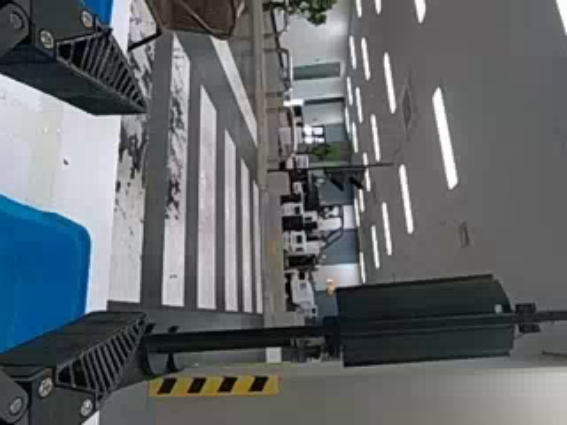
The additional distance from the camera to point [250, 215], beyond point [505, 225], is 2.7 meters.
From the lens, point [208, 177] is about 3.9 meters away.
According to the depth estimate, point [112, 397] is 1.9 meters from the camera.
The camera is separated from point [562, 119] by 2.4 meters.
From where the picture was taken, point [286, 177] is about 7.4 meters away.
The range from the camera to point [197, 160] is 3.6 meters.
